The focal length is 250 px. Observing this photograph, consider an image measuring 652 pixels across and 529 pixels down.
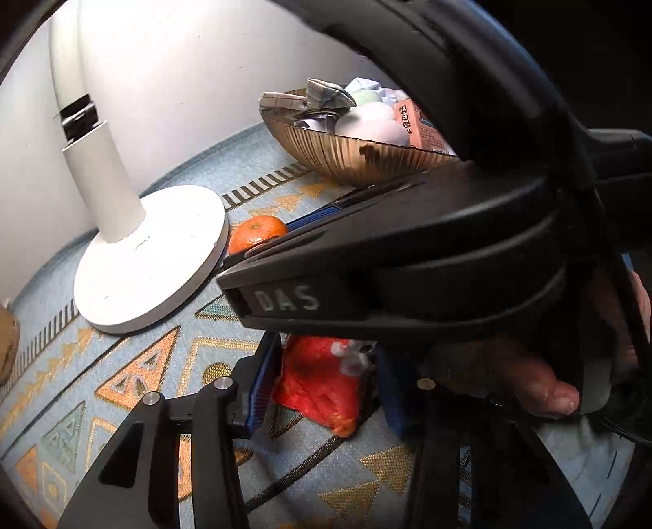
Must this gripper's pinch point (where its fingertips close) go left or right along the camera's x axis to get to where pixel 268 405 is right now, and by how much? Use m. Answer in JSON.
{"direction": "left", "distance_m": 0.027}

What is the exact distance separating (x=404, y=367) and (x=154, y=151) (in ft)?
1.002

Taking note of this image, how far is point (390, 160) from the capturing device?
0.459 feet

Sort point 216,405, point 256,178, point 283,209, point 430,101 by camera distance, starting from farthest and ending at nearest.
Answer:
1. point 256,178
2. point 283,209
3. point 216,405
4. point 430,101

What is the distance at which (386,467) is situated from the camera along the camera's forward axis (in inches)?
3.54

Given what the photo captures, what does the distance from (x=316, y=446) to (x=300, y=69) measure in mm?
401

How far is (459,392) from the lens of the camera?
0.110 meters

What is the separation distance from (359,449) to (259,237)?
0.425 feet

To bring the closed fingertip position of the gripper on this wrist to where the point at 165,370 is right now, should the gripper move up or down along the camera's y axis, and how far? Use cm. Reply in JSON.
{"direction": "down", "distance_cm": 2.4}

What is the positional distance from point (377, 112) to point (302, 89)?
0.582 feet

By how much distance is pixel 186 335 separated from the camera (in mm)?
135

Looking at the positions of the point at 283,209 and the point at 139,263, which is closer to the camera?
the point at 139,263

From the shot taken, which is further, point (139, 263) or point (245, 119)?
point (245, 119)

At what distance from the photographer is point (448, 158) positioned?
0.420 ft

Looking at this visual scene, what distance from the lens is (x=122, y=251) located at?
159 millimetres

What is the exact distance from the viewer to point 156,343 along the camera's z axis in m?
0.130

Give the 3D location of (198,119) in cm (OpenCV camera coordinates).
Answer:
(-14.5, -17.7, 22.6)

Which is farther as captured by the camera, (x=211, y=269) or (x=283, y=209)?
(x=283, y=209)

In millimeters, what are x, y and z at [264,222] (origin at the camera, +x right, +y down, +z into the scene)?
(-37, -31, 153)

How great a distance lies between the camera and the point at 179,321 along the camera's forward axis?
0.141 meters

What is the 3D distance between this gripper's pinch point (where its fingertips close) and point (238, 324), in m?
0.051

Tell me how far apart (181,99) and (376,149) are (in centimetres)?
23.0

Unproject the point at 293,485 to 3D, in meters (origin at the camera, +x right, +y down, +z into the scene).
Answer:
(-0.014, 0.100, 0.085)

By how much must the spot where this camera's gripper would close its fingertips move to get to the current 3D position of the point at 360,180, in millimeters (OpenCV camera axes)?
(28, -102, 43)

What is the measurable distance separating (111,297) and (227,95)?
0.252 metres

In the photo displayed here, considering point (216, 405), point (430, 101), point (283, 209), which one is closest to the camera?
point (430, 101)

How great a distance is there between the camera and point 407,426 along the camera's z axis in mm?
62
